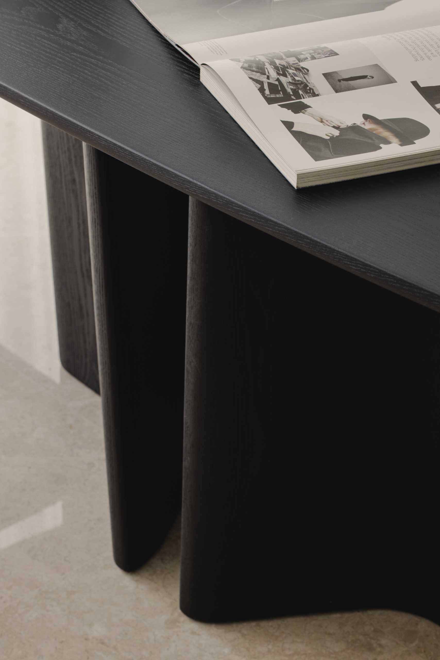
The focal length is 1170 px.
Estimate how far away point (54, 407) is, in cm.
127.1
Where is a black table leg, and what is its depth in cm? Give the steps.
Position in the image: (140, 346)
Edges: (130, 168), (144, 561)
Size in pixels = √((144 − 130)² + (561 − 168)²) = 393 px
Actual size ≈ 32.0 cm
Distance from the camera = focal length × actual size ÷ size in pixels = 1170 × 32.0 ÷ 393 = 95.3 cm
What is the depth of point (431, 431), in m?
0.902
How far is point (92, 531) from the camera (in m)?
1.110
